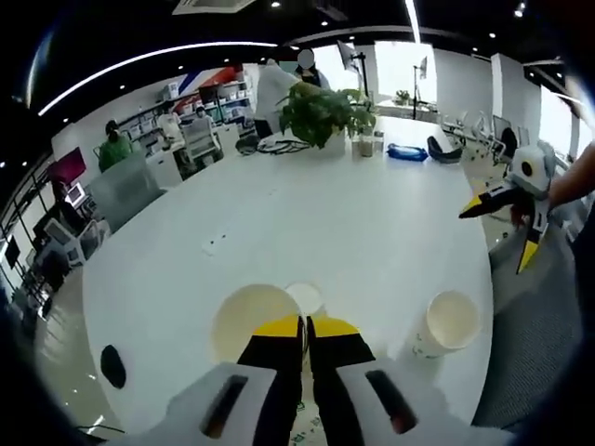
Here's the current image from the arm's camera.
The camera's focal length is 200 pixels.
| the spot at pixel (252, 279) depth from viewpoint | 0.35 m |
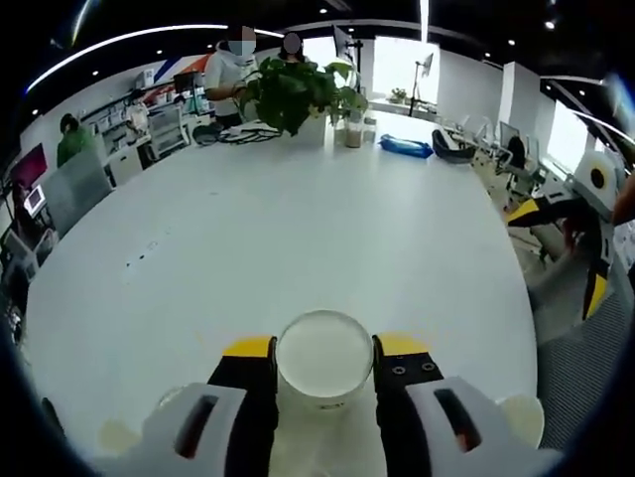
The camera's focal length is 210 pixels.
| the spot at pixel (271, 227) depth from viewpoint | 0.31 m |
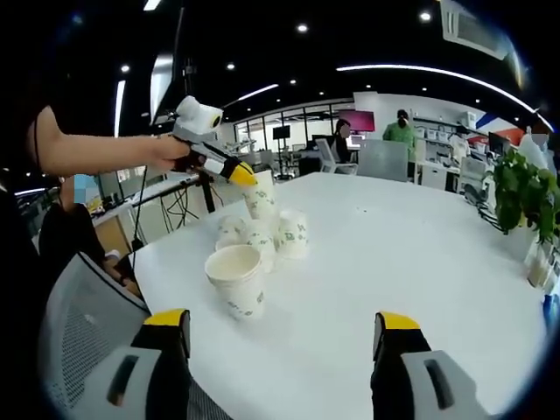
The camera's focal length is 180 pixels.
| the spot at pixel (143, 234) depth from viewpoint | 1.57 m |
